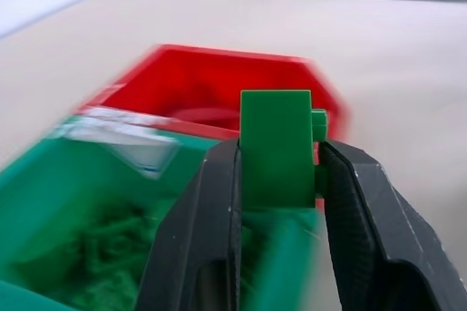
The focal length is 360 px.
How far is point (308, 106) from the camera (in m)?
0.095
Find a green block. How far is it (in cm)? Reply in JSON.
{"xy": [277, 148], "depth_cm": 9.2}
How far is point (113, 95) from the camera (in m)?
0.273
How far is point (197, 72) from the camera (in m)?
0.331
